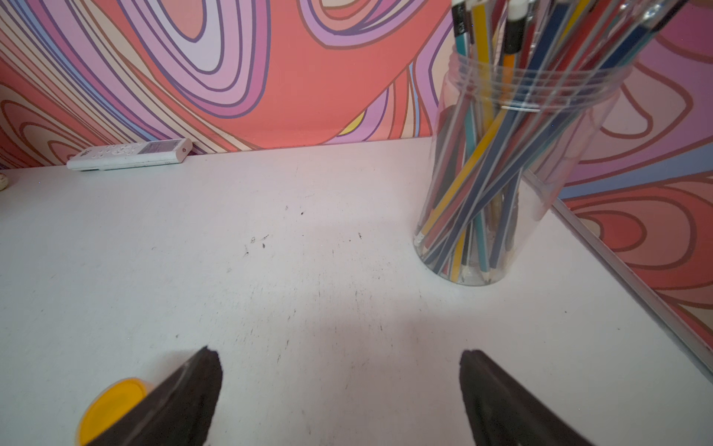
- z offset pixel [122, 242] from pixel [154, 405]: 8 inches
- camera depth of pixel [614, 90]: 5 inches
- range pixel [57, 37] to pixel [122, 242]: 11 inches
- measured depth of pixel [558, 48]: 4 inches
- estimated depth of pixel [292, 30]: 13 inches
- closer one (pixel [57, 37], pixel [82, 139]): pixel [57, 37]
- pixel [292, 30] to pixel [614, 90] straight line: 13 inches
